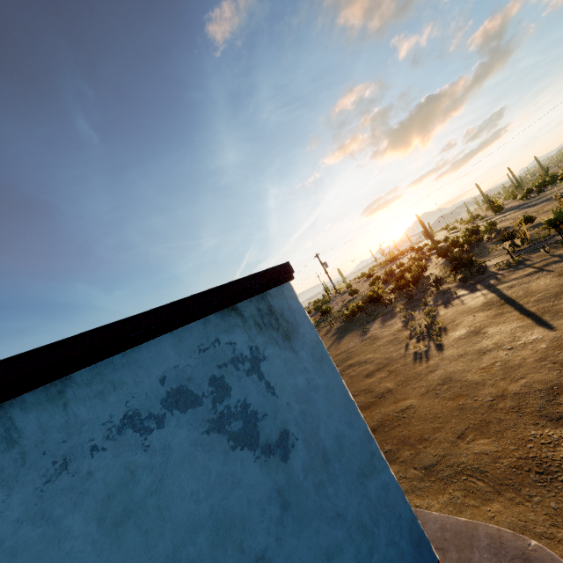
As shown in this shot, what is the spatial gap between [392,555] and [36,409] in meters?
3.94

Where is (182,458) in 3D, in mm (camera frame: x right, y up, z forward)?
(-852, -1526, 2424)

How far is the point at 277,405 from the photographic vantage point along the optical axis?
3.13 m

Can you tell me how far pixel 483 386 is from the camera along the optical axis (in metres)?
7.96

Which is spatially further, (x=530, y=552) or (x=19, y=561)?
(x=530, y=552)

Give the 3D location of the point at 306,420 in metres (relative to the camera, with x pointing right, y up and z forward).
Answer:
(0.29, -1.62, 3.26)

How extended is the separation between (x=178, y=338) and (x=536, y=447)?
681 centimetres

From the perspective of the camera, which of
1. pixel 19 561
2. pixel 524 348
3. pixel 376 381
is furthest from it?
pixel 376 381

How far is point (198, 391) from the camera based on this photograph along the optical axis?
2711 mm

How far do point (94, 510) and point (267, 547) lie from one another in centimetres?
152

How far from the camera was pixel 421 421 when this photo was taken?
7.85 meters

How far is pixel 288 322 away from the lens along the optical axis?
3.69 m

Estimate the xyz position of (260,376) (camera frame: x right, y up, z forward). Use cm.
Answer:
(-23, -107, 315)

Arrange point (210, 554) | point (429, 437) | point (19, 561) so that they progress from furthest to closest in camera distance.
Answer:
point (429, 437), point (210, 554), point (19, 561)

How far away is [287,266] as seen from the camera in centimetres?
397

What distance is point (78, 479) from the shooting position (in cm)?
201

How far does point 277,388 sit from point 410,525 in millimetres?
2490

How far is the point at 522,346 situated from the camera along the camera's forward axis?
8.92m

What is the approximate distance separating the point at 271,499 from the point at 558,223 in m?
28.7

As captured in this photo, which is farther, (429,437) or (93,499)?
(429,437)

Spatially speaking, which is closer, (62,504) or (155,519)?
(62,504)

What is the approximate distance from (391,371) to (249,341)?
11.0 m

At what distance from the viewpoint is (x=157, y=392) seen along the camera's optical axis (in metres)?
2.51
